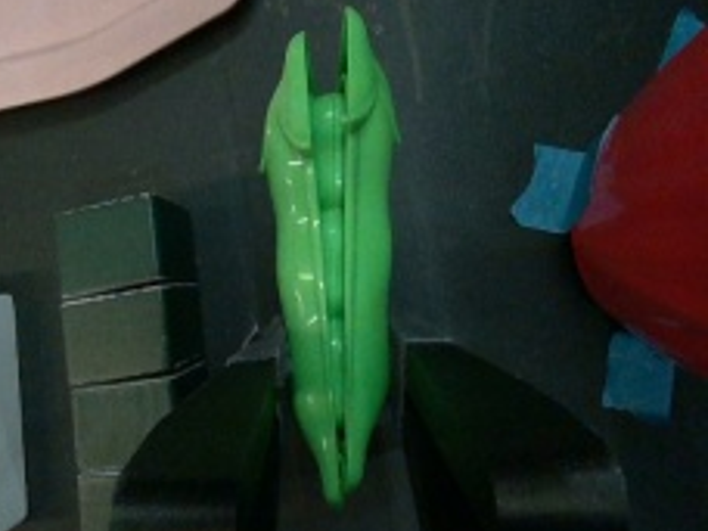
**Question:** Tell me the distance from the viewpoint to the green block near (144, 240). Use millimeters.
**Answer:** 161 millimetres

